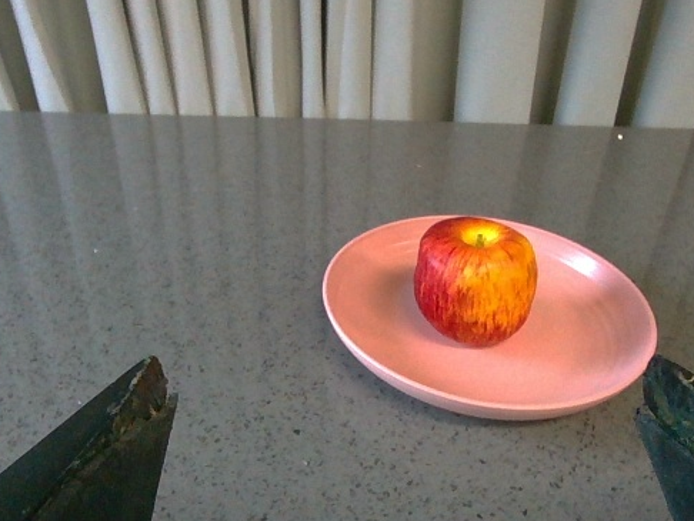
The surface at (457, 297) is how far from the camera? Answer in a sentence.
Looking through the camera, the surface at (457, 297) is about 30.2 cm away.
i need the depth for the surface at (276, 380)
Answer in a sentence.
The camera's distance to the surface at (276, 380) comes out to 31.3 cm.
ok so the surface at (9, 327) and the surface at (209, 417), which one is further away from the camera in this shot
Answer in a sentence.
In terms of distance to the camera, between the surface at (9, 327) and the surface at (209, 417) the larger belongs to the surface at (9, 327).
Could you check which is nearer to the camera, the surface at (236, 387) or the surface at (19, 506)? Answer in a sentence.
Measured from the camera, the closer of the surface at (236, 387) and the surface at (19, 506) is the surface at (19, 506).
